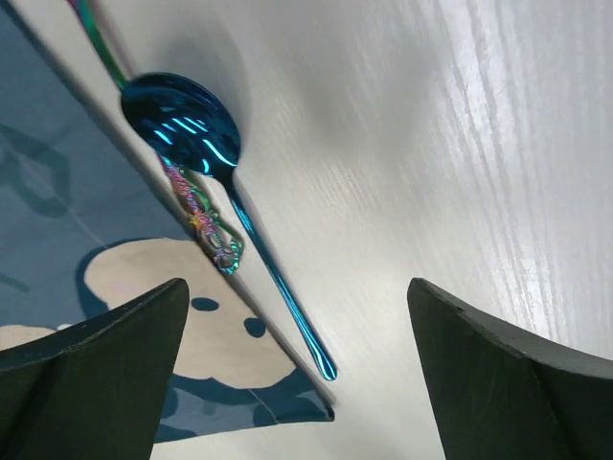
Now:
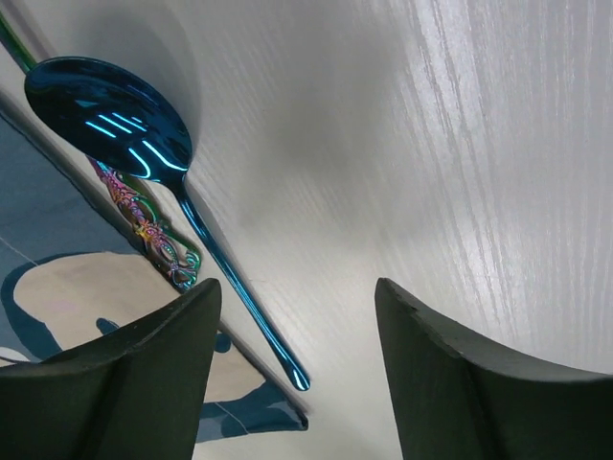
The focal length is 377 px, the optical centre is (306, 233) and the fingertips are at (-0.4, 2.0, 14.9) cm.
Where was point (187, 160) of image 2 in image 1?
[236, 156]
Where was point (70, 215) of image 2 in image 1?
[138, 204]
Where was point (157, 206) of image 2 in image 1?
[209, 198]
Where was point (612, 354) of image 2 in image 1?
out of view
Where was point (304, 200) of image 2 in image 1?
[333, 194]
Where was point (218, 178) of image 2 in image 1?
[262, 174]
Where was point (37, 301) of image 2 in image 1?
[103, 282]
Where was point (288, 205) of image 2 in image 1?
[320, 199]
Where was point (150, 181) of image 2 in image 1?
[205, 176]
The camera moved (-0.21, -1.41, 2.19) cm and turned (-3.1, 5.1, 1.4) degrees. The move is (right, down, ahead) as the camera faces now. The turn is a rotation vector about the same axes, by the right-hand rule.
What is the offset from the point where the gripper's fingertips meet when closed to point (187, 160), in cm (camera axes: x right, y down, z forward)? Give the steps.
Same point in image 1: (236, 156)
Lens distortion: small
Corrected for the turn = (236, 156) rotated by (3.1, -5.1, -1.4) degrees = (197, 135)
Shift in y = 135 − 160 = -25 px
Pixels from centre = 135 − 233 = -98 px
Depth = (focal length × move down − pixels from centre × move ahead) ÷ shift = (377 × (-1.41) − (-98) × 2.19) ÷ (-25) = (-531.57 − (-214.62)) ÷ (-25) = -316.95 ÷ (-25) = 12.7 cm
Right of the camera = (x − centre x) × depth ÷ focal length = (187 − 306) × 12.7 ÷ 377 = -4.0 cm
Down from the camera = (y − centre y) × depth ÷ focal length = (160 − 233) × 12.7 ÷ 377 = -2.5 cm
From the fingertips = (right, down, depth) − fingertips = (-4.0, -2.5, 12.7) − (-0.4, 2.0, 14.9) = (-3.6, -4.5, -2.2) cm
Between the fingers? no
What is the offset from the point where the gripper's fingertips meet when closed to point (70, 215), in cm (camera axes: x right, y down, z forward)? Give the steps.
Same point in image 1: (138, 204)
Lens distortion: small
Corrected for the turn = (138, 204) rotated by (3.1, -5.1, -1.4) degrees = (94, 186)
Shift in y = 186 − 215 = -29 px
Pixels from centre = 186 − 233 = -47 px
Depth = (focal length × move down − pixels from centre × move ahead) ÷ shift = (377 × (-1.41) − (-47) × 2.19) ÷ (-29) = (-531.57 − (-102.93)) ÷ (-29) = -428.64 ÷ (-29) = 14.8 cm
Right of the camera = (x − centre x) × depth ÷ focal length = (70 − 306) × 14.8 ÷ 377 = -9.3 cm
Down from the camera = (y − centre y) × depth ÷ focal length = (215 − 233) × 14.8 ÷ 377 = -0.7 cm
From the fingertips = (right, down, depth) − fingertips = (-9.3, -0.7, 14.8) − (-0.4, 2.0, 14.9) = (-8.9, -2.7, -0.1) cm
Between the fingers? no
